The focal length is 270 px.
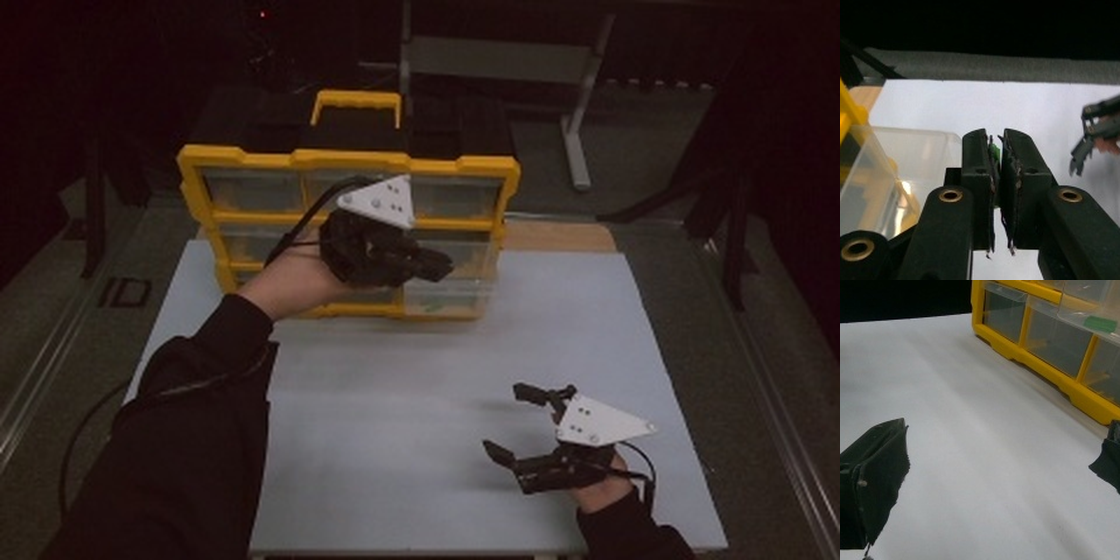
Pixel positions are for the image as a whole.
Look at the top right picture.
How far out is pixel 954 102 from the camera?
521 mm

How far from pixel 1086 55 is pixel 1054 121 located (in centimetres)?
101.4

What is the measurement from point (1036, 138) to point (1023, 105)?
78 millimetres

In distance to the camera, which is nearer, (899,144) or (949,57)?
(899,144)

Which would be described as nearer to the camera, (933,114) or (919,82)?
(933,114)

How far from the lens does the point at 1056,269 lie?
6.8 centimetres

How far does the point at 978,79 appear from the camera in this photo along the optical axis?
1369 mm

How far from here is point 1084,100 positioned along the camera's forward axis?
500 millimetres

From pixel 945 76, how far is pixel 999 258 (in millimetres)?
1174

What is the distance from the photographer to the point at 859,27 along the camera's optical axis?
1.410m

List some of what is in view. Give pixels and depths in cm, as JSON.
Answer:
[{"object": "drawer", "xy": [912, 159], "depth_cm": 25.1}]

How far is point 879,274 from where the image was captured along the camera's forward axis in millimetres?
51

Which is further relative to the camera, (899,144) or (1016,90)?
(1016,90)

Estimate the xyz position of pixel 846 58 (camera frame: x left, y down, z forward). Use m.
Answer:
(0.629, -0.384, 1.260)

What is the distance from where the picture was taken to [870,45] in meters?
1.505

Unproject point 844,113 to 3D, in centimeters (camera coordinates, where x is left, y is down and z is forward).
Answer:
(10.9, -2.2, 21.4)

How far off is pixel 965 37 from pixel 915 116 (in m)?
0.982

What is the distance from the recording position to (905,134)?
22.1 centimetres
